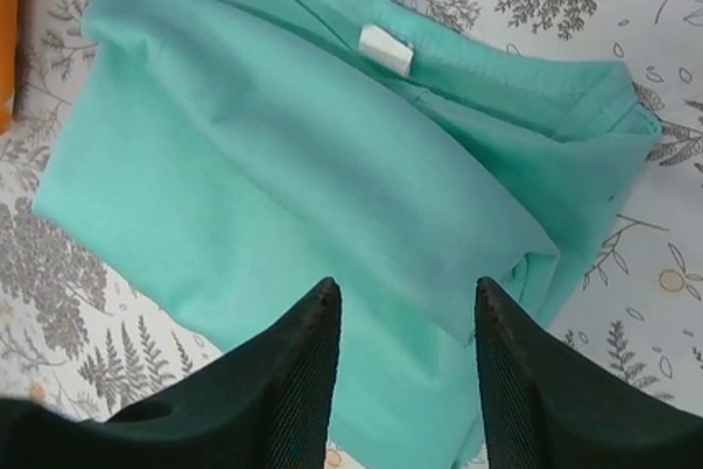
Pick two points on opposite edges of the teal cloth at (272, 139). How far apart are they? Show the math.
Physical size ≈ 23.0 cm
Edges: (83, 26), (558, 310)
Size in pixels = √((558 − 83)² + (310 − 26)²) = 553 px
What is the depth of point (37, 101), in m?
0.415
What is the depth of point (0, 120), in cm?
41.0
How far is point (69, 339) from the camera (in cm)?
43.9
